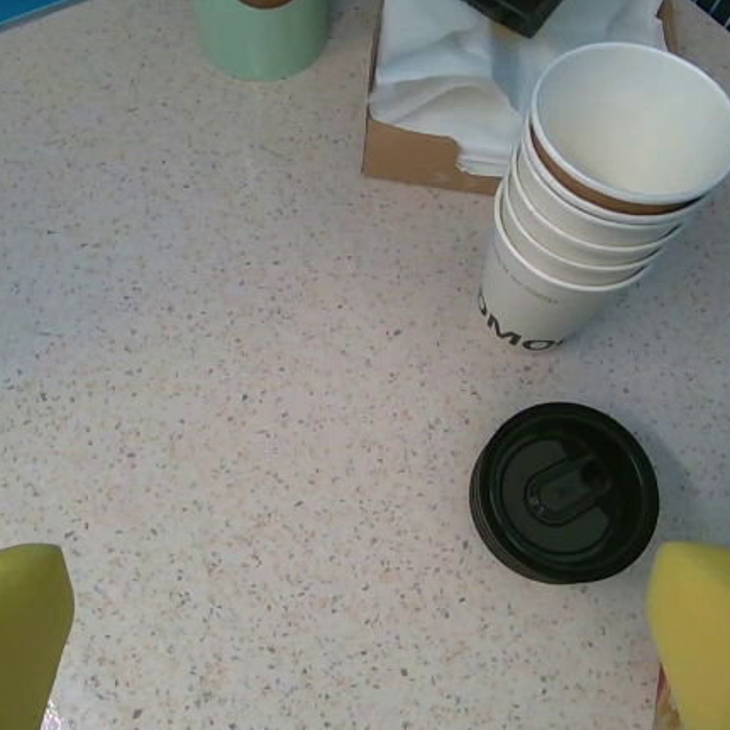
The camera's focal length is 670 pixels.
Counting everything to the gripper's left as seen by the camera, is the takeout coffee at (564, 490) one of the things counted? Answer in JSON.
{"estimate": "no"}
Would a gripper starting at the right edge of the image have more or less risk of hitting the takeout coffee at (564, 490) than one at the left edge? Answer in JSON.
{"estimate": "more"}
